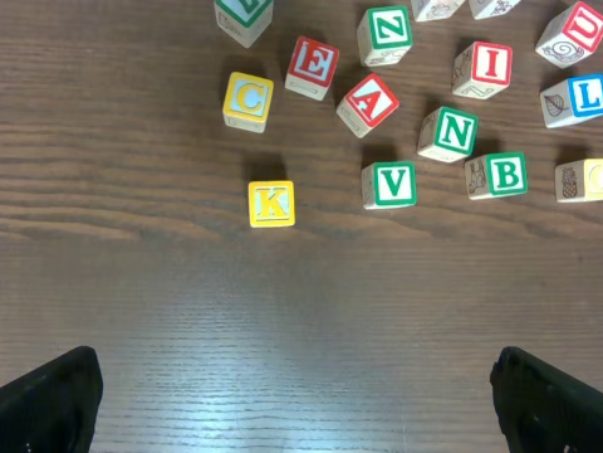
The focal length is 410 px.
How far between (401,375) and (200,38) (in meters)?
0.296

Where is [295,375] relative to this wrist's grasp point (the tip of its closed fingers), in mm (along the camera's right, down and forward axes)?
(-1, 77, 208)

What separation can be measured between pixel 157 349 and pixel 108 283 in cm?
5.9

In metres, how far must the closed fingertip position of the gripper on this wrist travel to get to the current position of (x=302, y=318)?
0.213

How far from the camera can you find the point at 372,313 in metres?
0.312

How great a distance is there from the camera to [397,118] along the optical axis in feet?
1.044

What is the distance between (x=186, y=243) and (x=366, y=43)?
0.195 meters

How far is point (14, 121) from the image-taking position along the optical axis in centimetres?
28.3

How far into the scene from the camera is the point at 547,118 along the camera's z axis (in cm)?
33.1

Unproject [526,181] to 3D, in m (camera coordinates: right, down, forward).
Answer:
(0.163, -0.032, 0.298)

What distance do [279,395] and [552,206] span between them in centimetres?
26.3

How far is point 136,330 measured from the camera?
0.951ft

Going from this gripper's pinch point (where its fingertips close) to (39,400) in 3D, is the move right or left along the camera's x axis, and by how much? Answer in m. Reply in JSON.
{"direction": "left", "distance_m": 0.045}

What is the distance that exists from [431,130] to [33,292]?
0.307 metres

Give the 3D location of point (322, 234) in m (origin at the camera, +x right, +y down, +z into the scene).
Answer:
(0.015, 0.006, 0.308)

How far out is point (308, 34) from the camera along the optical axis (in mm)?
311

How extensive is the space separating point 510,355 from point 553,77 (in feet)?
1.079

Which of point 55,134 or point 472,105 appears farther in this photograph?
point 472,105

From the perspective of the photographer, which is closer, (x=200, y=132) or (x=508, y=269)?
(x=200, y=132)

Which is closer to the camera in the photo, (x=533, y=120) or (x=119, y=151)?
(x=119, y=151)

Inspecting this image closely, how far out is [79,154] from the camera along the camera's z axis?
0.288 meters

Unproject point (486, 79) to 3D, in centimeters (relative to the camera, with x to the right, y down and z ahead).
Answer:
(13.4, -10.6, 29.6)

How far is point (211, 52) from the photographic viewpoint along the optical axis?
0.302 m

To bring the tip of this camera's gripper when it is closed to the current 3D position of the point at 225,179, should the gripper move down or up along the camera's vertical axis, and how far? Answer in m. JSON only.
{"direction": "up", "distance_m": 0.068}

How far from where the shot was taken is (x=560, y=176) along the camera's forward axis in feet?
1.071
